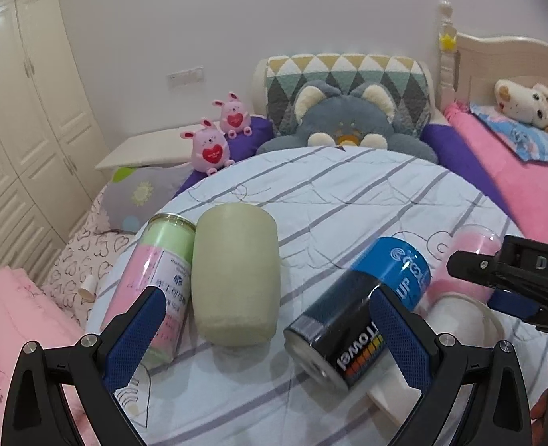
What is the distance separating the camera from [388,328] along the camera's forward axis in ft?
0.29

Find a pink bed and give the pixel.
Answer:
(531, 194)

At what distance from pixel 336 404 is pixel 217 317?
4.41 inches

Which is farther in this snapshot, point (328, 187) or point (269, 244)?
point (328, 187)

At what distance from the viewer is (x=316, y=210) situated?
0.30 m

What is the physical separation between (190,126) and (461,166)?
4.420 ft

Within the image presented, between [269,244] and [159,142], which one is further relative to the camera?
[159,142]

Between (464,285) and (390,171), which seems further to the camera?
(390,171)

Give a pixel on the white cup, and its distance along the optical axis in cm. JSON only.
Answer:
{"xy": [455, 316], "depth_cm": 11.7}

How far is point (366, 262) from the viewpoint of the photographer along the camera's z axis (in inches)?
6.70

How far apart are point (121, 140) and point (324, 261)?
187.2 centimetres

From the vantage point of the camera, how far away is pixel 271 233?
0.689 ft

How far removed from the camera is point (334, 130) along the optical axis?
2.518 feet

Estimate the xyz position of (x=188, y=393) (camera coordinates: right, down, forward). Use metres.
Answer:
(-0.069, 0.142, 0.159)

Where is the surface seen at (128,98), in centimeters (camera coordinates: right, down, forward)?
(-94.8, -81.5, 125.3)

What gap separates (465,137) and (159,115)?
5.304ft

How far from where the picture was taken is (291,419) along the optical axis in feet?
0.46

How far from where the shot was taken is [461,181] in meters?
0.29

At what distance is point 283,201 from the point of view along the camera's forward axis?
0.32 meters

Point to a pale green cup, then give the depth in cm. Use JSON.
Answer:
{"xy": [236, 274], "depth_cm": 17.2}
